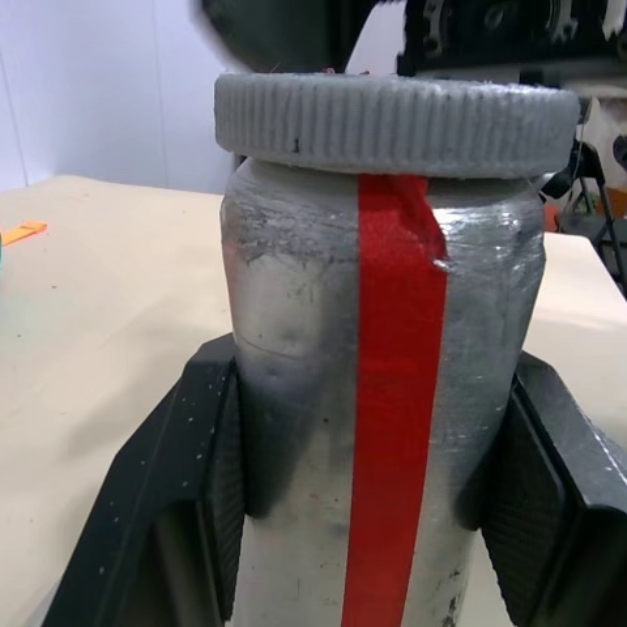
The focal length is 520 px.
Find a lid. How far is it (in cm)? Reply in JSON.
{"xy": [393, 123], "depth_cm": 5.7}
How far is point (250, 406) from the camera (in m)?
0.074
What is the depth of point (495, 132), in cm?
5.8
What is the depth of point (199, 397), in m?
0.071
